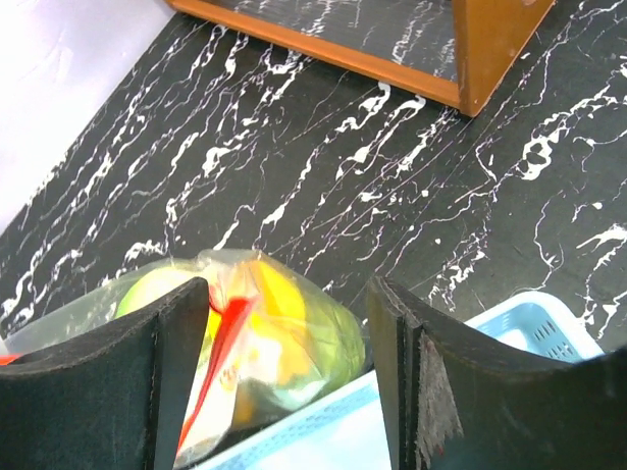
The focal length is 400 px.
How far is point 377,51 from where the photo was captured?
450 millimetres

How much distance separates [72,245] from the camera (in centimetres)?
53.5

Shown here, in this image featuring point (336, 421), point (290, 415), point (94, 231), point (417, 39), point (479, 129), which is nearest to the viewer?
point (290, 415)

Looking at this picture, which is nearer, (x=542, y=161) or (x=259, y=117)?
(x=542, y=161)

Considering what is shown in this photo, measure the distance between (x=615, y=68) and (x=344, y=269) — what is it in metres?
0.30

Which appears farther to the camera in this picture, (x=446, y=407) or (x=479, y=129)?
(x=479, y=129)

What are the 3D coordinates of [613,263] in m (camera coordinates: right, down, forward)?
(0.227, 0.022, 0.303)

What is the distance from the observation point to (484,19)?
0.29 meters

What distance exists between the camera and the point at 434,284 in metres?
0.35

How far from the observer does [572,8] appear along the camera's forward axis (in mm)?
382

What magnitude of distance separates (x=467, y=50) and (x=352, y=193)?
162mm

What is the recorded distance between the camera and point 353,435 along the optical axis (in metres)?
0.33

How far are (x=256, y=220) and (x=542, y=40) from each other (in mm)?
333

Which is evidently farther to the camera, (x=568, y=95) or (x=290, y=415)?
(x=568, y=95)

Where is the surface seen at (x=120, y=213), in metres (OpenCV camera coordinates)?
(-0.252, -0.028, 0.519)

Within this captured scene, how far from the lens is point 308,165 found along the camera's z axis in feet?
1.43

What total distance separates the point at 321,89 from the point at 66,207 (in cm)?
39.8

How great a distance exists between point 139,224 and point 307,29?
32.4 cm

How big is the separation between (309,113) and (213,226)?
169 millimetres

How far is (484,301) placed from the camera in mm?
327

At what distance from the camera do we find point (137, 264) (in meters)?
0.48

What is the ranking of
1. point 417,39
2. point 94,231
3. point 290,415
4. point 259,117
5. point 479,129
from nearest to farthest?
1. point 290,415
2. point 479,129
3. point 417,39
4. point 259,117
5. point 94,231

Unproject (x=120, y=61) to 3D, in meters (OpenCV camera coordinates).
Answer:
(-0.298, -0.268, 0.613)
